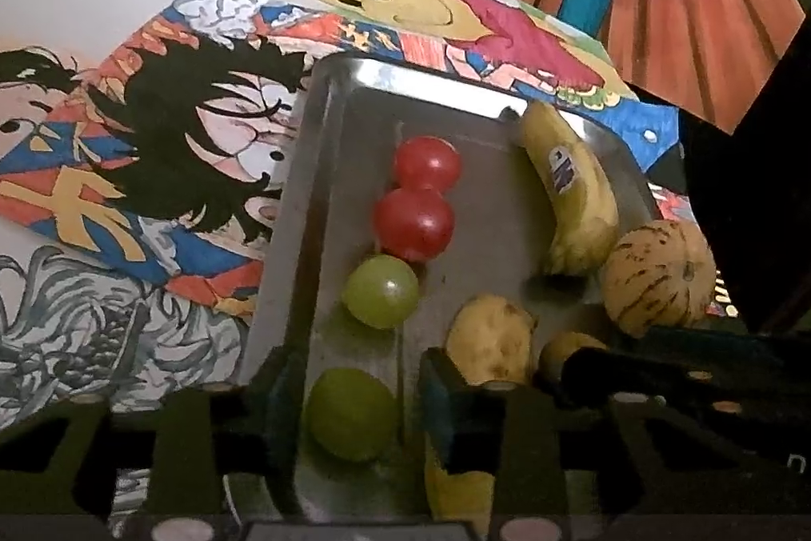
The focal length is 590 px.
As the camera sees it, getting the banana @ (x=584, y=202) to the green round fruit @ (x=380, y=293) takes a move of 10 cm left, 3 cm down and 6 cm back.
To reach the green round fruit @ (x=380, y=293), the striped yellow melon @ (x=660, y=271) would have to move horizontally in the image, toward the left.
